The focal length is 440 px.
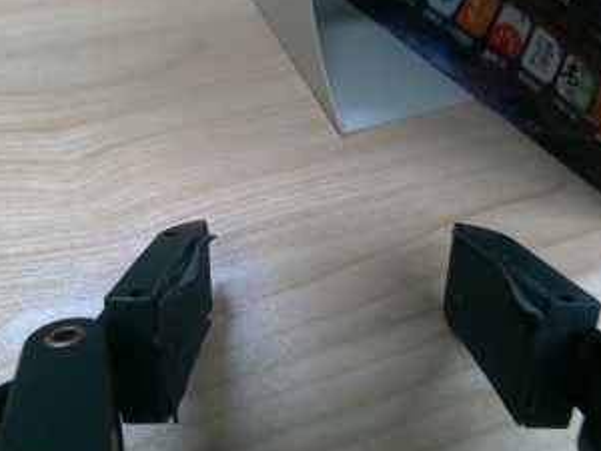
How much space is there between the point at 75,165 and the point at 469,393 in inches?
4.83

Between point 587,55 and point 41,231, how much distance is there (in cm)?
15.1

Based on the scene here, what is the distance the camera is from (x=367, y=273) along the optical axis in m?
0.112

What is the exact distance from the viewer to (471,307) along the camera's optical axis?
0.083 metres

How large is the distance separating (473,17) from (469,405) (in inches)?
4.88

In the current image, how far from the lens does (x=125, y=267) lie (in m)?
0.110

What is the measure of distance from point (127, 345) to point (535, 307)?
0.208 ft

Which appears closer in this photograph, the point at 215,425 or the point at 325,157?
the point at 215,425

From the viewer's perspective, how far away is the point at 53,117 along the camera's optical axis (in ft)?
0.453

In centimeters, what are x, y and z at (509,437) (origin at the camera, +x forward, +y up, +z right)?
(9.2, -4.5, 4.4)

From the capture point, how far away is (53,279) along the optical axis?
0.353 feet

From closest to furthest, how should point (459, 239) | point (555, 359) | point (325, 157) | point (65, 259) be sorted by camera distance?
point (555, 359) → point (459, 239) → point (65, 259) → point (325, 157)

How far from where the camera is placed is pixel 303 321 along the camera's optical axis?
10.4 centimetres

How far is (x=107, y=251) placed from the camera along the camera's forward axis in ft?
0.369

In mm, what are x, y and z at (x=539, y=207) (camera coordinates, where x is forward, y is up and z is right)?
(126, 5, 68)

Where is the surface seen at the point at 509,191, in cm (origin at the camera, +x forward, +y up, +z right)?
(12.9, 1.0, 6.1)

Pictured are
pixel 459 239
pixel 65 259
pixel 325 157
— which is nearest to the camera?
pixel 459 239

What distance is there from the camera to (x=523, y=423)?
0.231 ft

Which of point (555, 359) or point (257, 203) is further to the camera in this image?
point (257, 203)

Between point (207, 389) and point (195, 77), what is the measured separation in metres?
0.106

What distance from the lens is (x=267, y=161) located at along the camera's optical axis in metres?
0.131

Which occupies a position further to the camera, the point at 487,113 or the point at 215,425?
the point at 487,113

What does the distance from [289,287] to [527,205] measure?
0.240 feet
